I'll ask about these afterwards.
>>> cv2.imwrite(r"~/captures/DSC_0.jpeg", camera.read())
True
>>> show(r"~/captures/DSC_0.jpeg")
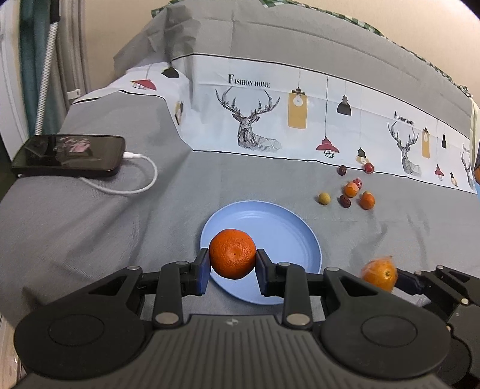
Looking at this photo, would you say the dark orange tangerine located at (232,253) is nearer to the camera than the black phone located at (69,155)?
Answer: yes
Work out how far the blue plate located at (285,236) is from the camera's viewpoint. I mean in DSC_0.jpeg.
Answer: 39.0 cm
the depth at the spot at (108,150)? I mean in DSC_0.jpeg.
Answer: 24.9 cm
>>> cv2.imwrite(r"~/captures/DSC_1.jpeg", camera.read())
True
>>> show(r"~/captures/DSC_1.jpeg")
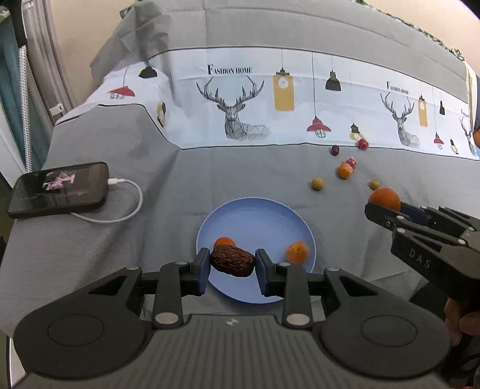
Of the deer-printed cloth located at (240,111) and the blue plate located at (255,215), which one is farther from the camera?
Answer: the deer-printed cloth
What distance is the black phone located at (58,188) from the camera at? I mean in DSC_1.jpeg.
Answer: 23.0 cm
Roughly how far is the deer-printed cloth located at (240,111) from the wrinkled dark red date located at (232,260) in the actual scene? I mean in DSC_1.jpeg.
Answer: 55.5 cm
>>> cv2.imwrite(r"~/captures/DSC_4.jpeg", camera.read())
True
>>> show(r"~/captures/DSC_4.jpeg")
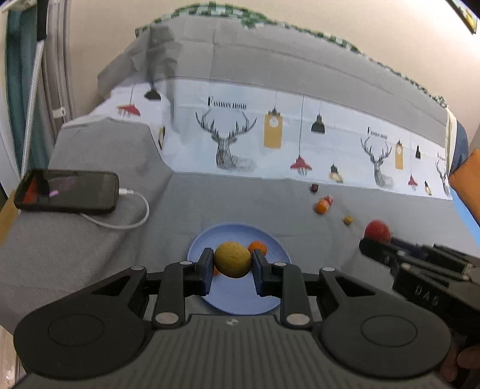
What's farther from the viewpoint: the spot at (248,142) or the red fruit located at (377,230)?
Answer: the spot at (248,142)
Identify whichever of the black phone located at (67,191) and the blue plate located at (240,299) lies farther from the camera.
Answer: the blue plate
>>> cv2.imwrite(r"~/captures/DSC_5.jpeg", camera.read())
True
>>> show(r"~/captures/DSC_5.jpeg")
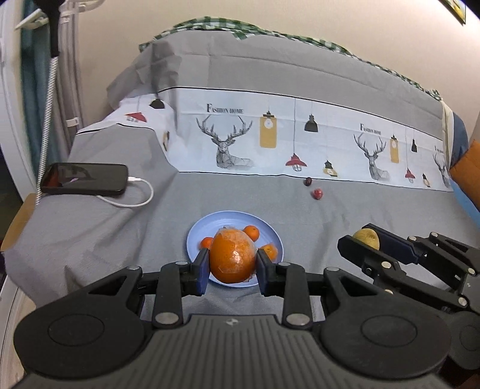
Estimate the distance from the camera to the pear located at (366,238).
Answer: 15.2 cm
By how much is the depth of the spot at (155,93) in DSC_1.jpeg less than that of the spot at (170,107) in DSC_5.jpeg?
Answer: 22.0 cm
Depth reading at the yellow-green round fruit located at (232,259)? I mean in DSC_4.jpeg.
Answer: 13.4 cm
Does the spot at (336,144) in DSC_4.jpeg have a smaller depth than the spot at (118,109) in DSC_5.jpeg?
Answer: no
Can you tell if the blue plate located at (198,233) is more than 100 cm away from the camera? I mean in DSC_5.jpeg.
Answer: no
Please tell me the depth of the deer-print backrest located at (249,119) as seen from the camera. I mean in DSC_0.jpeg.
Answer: 62.9 cm
